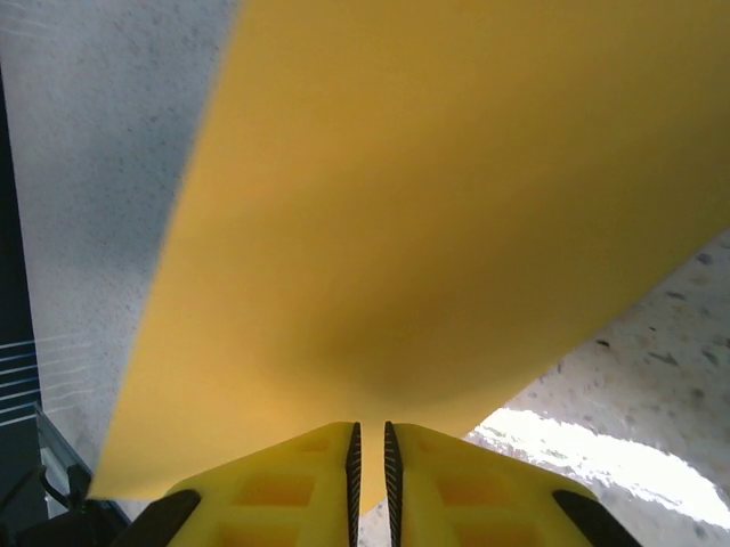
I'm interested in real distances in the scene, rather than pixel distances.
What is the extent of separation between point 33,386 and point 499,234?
0.755 m

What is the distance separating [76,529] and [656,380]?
1.615ft

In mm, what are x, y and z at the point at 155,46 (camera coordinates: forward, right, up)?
(250, -120, 132)

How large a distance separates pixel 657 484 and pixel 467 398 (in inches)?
1.96

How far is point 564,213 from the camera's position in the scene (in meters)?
0.105

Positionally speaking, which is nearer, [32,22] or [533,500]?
[533,500]

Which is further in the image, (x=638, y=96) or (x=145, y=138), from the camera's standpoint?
(x=145, y=138)

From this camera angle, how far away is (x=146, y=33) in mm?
257

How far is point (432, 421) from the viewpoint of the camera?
0.465 feet

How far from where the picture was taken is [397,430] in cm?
8.3

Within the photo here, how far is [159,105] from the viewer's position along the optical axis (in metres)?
0.256

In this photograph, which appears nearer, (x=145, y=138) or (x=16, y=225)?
(x=145, y=138)

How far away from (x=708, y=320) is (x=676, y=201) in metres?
0.025

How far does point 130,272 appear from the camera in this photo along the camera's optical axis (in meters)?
0.317

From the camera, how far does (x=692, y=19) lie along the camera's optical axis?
86mm

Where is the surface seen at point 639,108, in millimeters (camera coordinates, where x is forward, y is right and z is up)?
(93, 58, 36)

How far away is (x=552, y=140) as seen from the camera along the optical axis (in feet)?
0.339
